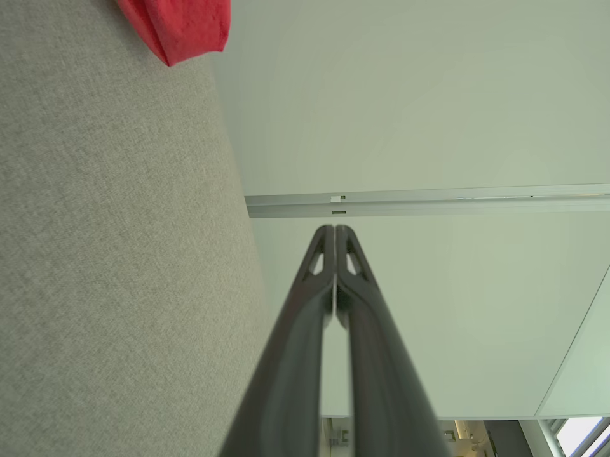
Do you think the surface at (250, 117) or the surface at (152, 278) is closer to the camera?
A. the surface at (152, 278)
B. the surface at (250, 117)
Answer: A. the surface at (152, 278)
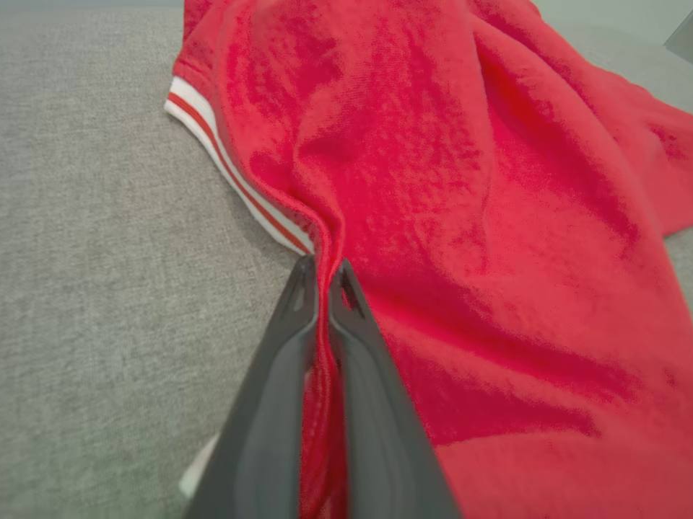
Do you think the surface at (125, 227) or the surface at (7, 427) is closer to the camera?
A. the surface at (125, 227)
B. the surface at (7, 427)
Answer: B. the surface at (7, 427)
